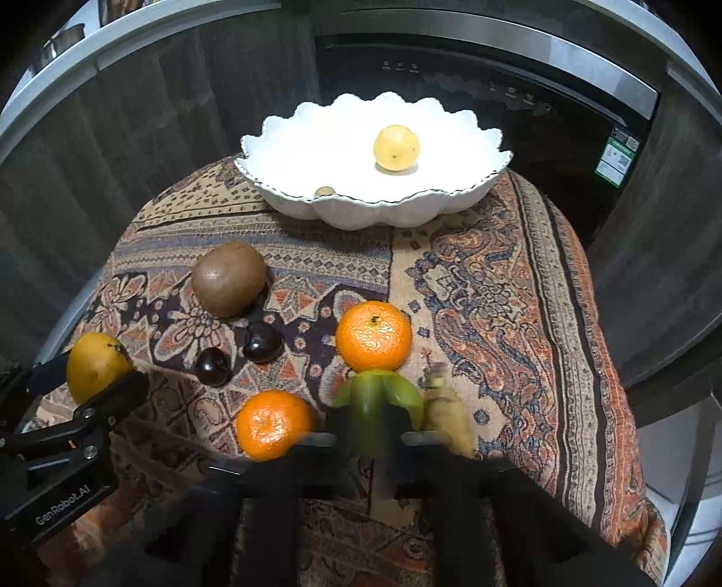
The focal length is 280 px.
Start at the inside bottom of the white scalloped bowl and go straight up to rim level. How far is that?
61 mm
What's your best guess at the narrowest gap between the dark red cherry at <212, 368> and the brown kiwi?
26 mm
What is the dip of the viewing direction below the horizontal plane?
54°
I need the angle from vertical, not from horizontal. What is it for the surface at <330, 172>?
82°
